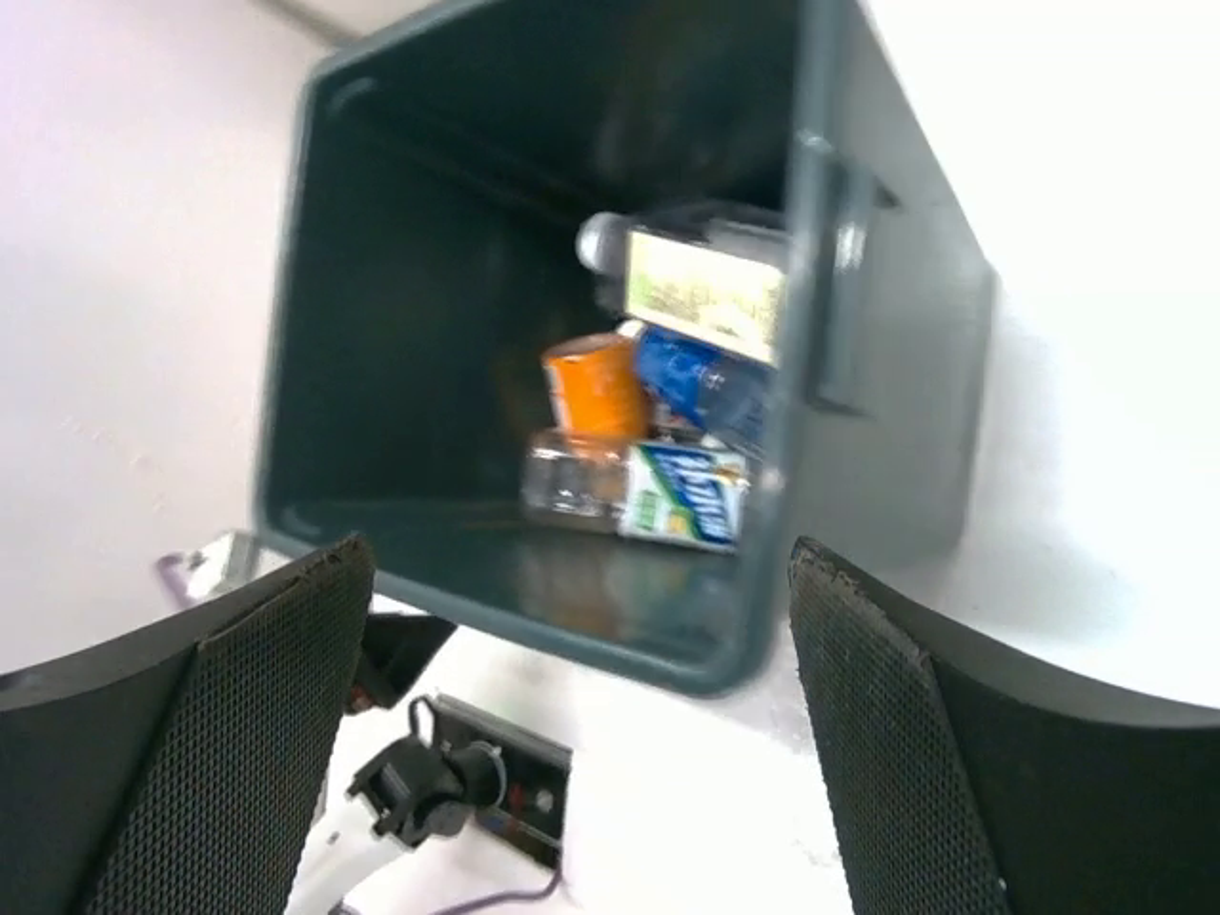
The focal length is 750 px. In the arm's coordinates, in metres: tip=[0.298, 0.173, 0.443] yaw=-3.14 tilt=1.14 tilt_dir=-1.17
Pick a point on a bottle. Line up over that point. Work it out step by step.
Bottle: pixel (645, 490)
Spot straight below the gripper: (781, 552)
Gap right in the picture ~ -0.173 m
Gap up in the picture ~ 0.035 m
Picture right, in the arm's axes = (cos(yaw), sin(yaw)) = (cos(-3.14), sin(-3.14)) = (-1.000, -0.002)
Picture up, in the arm's axes = (-sin(yaw), cos(yaw)) = (0.002, -1.000)
Move = gap right * picture right + gap up * picture up = -0.173 * (-1.000, -0.002) + 0.035 * (0.002, -1.000) = (0.173, -0.035) m
Target = tip + move = (0.298, 0.173) + (0.173, -0.035) = (0.471, 0.138) m
Length of the move = sqrt(0.173**2 + (-0.035)**2) = 0.177 m
Lined up already (within 0.02 m)? 0.177 >= 0.02, so no
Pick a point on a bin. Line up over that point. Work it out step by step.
Bin: pixel (477, 128)
Spot straight below the gripper: (781, 552)
Gap right in the picture ~ -0.226 m
Gap up in the picture ~ 0.245 m
Picture right, in the arm's axes = (cos(yaw), sin(yaw)) = (cos(-3.14), sin(-3.14)) = (-1.000, -0.002)
Picture up, in the arm's axes = (-sin(yaw), cos(yaw)) = (0.002, -1.000)
Move = gap right * picture right + gap up * picture up = -0.226 * (-1.000, -0.002) + 0.245 * (0.002, -1.000) = (0.226, -0.245) m
Target = tip + move = (0.298, 0.173) + (0.226, -0.245) = (0.524, -0.072) m
Length of the move = sqrt(0.226**2 + (-0.245)**2) = 0.333 m
Lined up already (within 0.02 m)? 0.333 >= 0.02, so no
